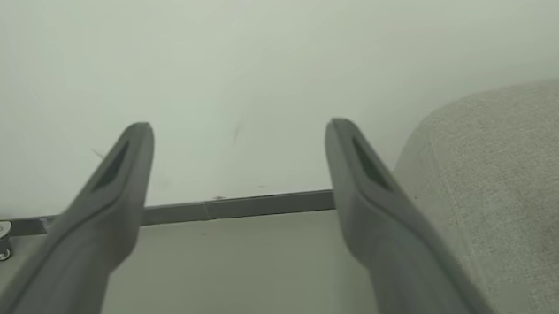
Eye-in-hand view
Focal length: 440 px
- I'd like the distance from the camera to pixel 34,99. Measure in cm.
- 71.5 cm
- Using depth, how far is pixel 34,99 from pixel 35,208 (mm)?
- 282 mm
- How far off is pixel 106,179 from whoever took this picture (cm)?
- 9.0 cm
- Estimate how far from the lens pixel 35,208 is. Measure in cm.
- 88.3 cm
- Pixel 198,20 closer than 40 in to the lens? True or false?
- true
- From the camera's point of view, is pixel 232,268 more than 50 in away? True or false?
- false
